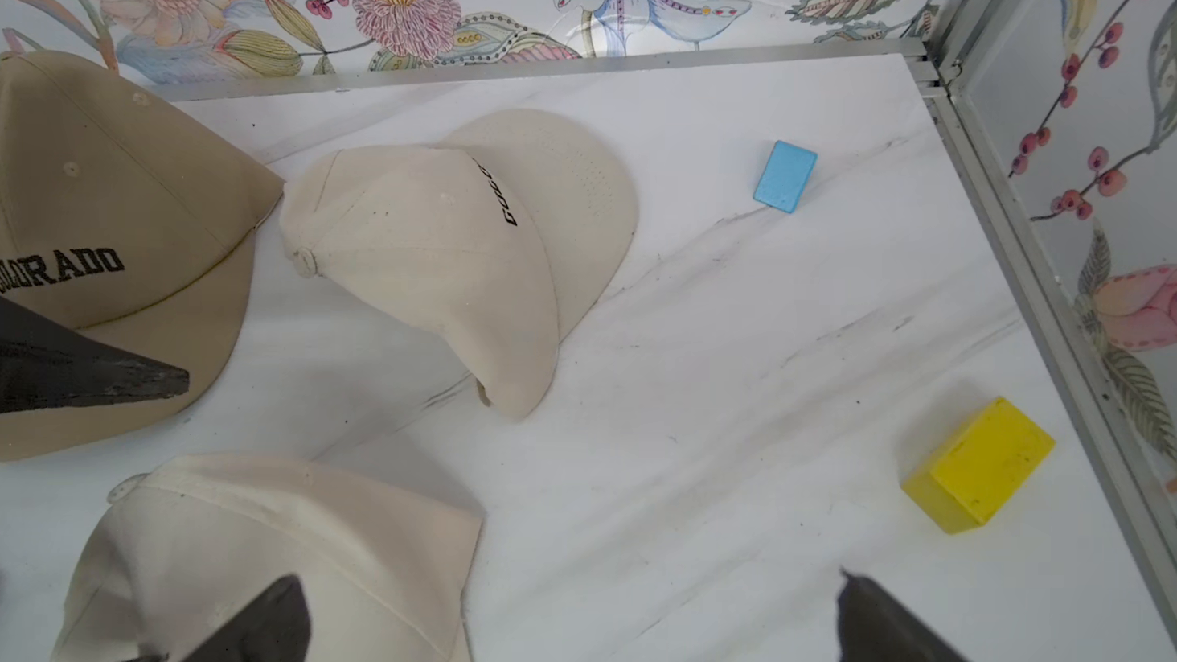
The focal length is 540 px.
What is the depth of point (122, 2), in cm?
44.6
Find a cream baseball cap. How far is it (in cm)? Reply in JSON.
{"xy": [220, 523], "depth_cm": 19.8}
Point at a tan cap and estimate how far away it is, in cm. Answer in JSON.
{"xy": [92, 205], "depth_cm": 32.3}
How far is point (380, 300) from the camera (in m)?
0.256
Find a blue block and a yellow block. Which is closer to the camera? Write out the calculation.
Blue block: at (789, 168), depth: about 36.6 cm
Yellow block: at (992, 453), depth: about 26.2 cm
Depths: 26.2 < 36.6
Closer: yellow block
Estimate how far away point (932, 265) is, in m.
0.347
